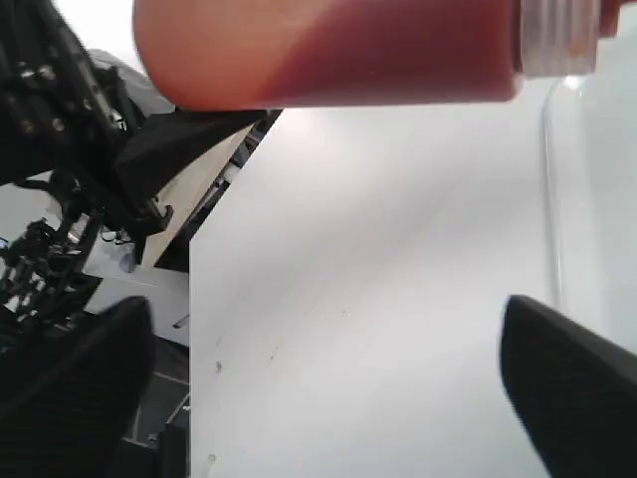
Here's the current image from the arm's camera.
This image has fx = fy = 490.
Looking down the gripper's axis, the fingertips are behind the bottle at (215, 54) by 6.6 cm.
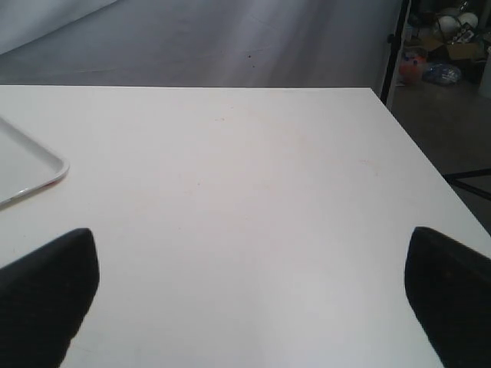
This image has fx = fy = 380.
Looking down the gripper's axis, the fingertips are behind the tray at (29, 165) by 34.1 cm.
